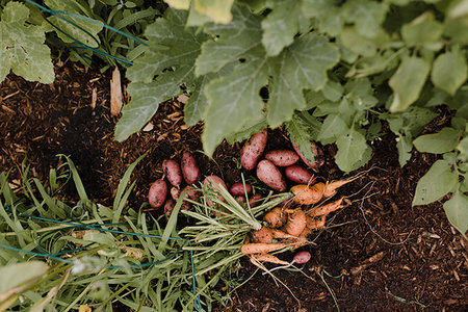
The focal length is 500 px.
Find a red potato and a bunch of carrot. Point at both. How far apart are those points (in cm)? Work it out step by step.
Red potato: at (254, 150), depth ≈ 92.3 cm
Bunch of carrot: at (286, 231), depth ≈ 90.2 cm
Gap across the image ≈ 15.8 cm
Depth gap = 92.3 - 90.2 = 2.1 cm
Total distance = √(gap across the image² + depth gap²) = √(15.8² + 2.1²) = 15.9 cm
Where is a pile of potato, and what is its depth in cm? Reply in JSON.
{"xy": [278, 161], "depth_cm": 92.8}
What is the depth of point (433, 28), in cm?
54.1
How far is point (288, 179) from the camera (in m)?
0.951
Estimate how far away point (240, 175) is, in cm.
97.6
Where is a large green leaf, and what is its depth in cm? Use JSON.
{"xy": [159, 70], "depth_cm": 70.1}
